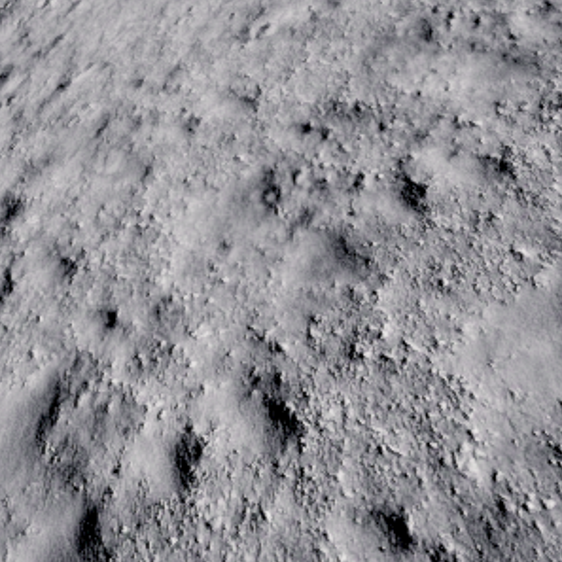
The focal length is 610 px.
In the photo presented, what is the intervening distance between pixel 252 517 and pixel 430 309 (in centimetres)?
274

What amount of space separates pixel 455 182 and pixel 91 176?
5.66 meters

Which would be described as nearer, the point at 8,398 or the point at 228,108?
the point at 8,398

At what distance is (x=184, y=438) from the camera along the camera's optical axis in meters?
6.30

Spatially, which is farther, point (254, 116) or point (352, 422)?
point (254, 116)

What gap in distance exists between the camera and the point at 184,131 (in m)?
9.94

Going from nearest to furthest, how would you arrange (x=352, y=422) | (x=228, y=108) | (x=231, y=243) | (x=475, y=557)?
(x=475, y=557), (x=352, y=422), (x=231, y=243), (x=228, y=108)

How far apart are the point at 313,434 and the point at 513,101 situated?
211 inches

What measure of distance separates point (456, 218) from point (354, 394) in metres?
2.53

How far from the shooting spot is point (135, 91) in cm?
1124

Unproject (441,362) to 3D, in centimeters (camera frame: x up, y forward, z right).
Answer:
(-74, 624, 149)

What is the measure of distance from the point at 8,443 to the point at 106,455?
133 centimetres

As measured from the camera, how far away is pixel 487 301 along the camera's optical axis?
657cm

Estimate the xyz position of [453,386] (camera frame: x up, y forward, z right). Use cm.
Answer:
(-94, 606, 154)

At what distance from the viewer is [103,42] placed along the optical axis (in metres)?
13.1

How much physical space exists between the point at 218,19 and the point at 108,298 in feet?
24.2

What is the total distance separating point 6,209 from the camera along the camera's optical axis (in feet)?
32.1

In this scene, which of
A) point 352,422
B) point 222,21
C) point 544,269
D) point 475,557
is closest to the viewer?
point 475,557

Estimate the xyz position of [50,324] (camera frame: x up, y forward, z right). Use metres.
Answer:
(-0.57, 7.79, -3.09)

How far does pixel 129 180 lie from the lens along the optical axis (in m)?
9.42

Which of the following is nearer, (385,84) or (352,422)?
(352,422)

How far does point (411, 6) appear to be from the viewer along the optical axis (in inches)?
424

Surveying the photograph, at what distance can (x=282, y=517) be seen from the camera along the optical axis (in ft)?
18.3
